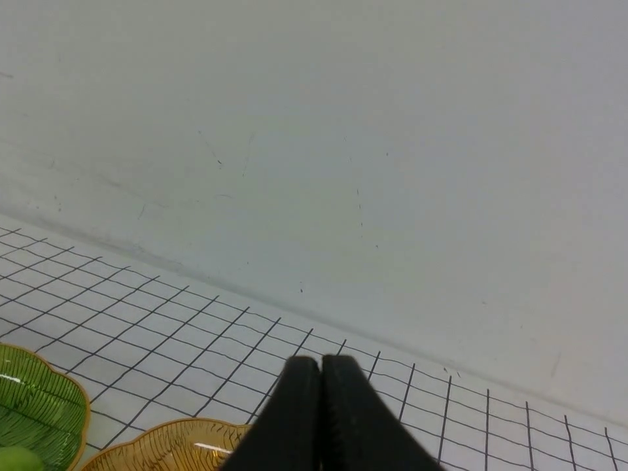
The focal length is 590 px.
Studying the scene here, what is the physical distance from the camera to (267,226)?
825 mm

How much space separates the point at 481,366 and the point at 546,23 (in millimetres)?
424

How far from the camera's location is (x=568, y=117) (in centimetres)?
67.0

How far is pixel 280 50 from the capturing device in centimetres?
74.5

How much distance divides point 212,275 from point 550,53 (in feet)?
1.732

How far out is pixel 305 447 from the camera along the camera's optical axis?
8.2 cm

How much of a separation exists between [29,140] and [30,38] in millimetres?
149

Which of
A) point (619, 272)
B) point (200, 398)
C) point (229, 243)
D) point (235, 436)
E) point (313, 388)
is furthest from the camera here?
point (229, 243)

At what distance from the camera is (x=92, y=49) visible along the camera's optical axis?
82.4cm

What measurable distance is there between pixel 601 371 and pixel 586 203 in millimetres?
214

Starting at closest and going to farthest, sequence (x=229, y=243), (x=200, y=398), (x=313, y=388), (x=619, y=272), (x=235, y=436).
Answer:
(x=313, y=388) → (x=235, y=436) → (x=200, y=398) → (x=619, y=272) → (x=229, y=243)

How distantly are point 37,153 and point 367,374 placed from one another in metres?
0.598

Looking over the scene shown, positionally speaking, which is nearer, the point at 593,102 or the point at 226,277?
the point at 593,102

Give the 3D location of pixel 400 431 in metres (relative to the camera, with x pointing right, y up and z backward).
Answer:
(0.013, -0.029, -0.086)

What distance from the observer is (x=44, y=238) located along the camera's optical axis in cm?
90.1

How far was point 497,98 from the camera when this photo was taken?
68.6cm

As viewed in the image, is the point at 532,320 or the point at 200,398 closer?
the point at 200,398

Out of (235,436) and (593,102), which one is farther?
(593,102)

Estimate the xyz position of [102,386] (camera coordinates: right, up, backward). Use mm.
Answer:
(-219, -156, -608)

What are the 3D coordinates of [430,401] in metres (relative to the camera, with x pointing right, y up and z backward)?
(0.140, -0.200, -0.716)

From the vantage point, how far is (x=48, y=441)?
508 mm

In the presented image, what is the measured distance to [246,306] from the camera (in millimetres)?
838

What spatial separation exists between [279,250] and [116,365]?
0.278m
